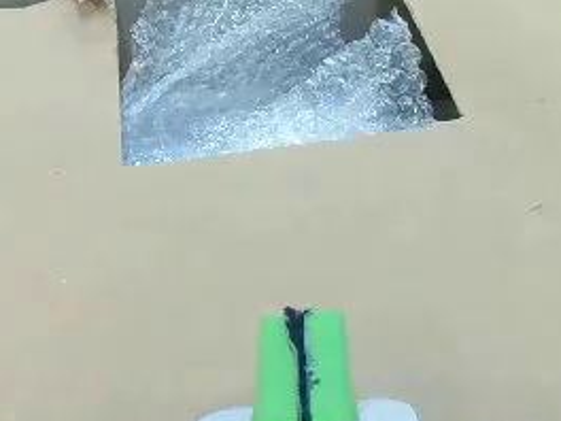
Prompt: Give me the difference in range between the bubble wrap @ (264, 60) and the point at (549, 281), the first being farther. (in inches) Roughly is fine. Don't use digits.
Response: Three inches.

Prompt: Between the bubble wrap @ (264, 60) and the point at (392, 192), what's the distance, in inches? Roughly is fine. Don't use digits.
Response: Three inches.

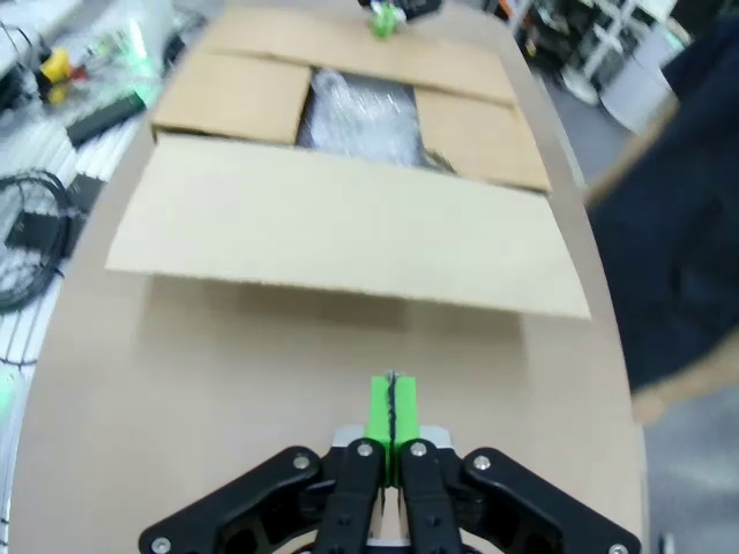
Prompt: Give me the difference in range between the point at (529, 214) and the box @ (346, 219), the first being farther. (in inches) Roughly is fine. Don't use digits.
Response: Two inches.

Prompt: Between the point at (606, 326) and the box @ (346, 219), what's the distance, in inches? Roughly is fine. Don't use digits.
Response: Fourteen inches.

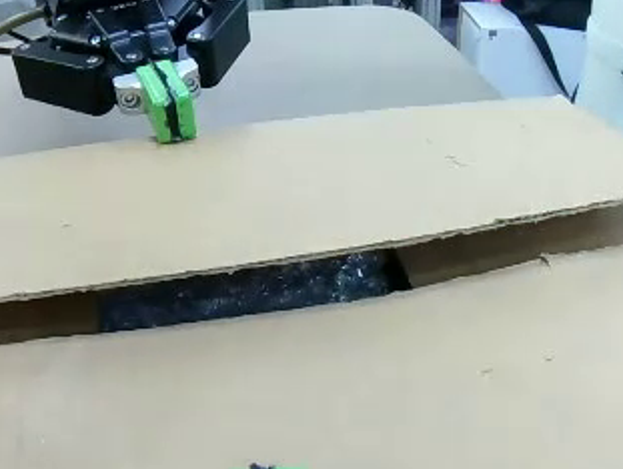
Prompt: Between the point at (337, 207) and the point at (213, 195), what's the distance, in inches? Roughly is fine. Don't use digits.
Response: Two inches.

